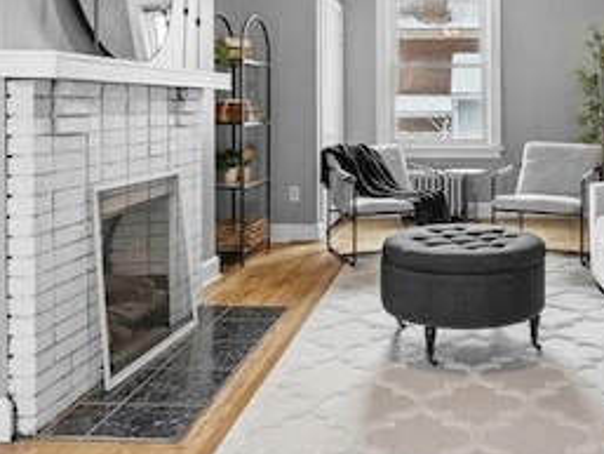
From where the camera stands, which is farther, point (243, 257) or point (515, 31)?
point (515, 31)

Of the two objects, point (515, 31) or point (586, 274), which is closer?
point (586, 274)

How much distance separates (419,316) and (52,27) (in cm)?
185

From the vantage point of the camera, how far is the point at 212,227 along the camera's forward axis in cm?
525

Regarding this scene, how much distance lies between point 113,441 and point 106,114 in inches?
49.2

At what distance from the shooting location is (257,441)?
2.86m

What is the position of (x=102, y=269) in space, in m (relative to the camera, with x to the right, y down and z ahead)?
(-0.75, 0.15, 3.38)

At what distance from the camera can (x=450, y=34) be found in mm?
7594

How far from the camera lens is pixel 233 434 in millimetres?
2942

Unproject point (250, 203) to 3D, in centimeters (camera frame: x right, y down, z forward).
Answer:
(-37, -20, 647)

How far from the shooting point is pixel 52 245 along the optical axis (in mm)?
3076

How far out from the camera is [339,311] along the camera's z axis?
4.46 m

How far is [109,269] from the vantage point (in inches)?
137

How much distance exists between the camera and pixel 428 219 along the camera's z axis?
5779 mm

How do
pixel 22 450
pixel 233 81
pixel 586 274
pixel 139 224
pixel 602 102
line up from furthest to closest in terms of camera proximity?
pixel 602 102
pixel 233 81
pixel 586 274
pixel 139 224
pixel 22 450

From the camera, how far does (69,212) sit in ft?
10.4

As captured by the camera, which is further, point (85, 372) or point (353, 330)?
point (353, 330)

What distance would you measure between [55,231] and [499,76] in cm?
546

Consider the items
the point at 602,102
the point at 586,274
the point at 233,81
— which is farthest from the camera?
the point at 602,102

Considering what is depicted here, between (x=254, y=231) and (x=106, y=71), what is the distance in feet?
10.1

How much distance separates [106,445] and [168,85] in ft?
5.42

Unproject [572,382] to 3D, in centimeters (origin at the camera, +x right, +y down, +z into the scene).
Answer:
(109, 62, 320)

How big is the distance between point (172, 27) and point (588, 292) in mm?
2759
